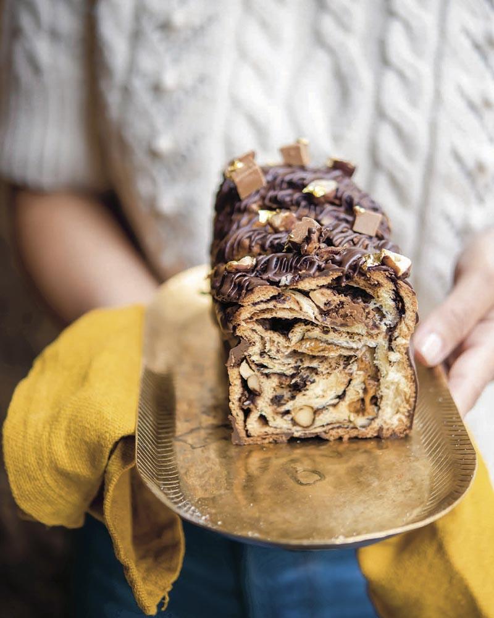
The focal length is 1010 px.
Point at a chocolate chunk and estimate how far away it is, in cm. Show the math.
Pixel: (247, 178)
Opposite edges: (244, 198), (250, 159)
Size in pixels = √((250 − 244)² + (198 − 159)²) = 39 px
True size ≈ 2.5 cm
Depth = focal length × true size / size in pixels = 1010 × 2.5 / 39 = 64.7 cm
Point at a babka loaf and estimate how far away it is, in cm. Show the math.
Pixel: (312, 304)
Opposite edges: (282, 149), (344, 438)
Size in pixels = √((344 − 282)² + (438 − 149)²) = 296 px
True size ≈ 17.2 cm
Depth = focal length × true size / size in pixels = 1010 × 17.2 / 296 = 58.7 cm
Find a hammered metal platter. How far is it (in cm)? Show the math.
Pixel: (282, 471)
Opposite edges: (141, 392), (445, 511)
Size in pixels = √((445 − 141)² + (511 − 392)²) = 326 px
True size ≈ 18.2 cm
Depth = focal length × true size / size in pixels = 1010 × 18.2 / 326 = 56.4 cm
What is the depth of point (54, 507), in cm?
59.5
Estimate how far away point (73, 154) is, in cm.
80.0
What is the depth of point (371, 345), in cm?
58.1
